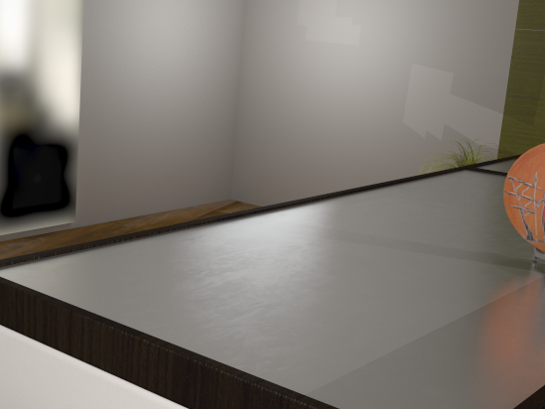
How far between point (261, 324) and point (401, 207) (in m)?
0.76

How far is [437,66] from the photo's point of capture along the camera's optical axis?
603cm

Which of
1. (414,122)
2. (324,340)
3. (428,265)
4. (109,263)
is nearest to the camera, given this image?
(324,340)

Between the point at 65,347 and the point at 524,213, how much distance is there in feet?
2.37

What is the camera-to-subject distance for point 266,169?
22.8 feet

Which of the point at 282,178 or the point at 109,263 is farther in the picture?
the point at 282,178

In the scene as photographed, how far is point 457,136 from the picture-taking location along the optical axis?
6.01 metres

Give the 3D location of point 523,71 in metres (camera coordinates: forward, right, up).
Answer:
(5.70, 1.56, 0.83)

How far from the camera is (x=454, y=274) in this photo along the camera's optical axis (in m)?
1.26

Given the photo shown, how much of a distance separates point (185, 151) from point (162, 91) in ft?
1.78

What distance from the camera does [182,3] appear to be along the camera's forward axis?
628cm

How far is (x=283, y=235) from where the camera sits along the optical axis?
4.58 ft

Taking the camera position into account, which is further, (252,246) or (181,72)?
(181,72)

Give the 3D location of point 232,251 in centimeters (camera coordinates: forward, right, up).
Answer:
(127, -6, -7)

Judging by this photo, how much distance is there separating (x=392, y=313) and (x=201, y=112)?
572cm

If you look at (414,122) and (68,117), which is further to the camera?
(414,122)

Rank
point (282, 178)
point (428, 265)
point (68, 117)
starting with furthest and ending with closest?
point (282, 178) > point (68, 117) > point (428, 265)

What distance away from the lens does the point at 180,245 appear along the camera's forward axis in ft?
4.20

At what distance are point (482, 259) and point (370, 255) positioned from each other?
174mm

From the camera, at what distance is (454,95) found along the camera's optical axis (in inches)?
236

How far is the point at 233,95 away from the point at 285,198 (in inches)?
35.8

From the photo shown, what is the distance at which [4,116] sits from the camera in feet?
16.9

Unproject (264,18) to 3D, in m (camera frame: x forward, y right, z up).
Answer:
(6.79, -0.06, 1.43)
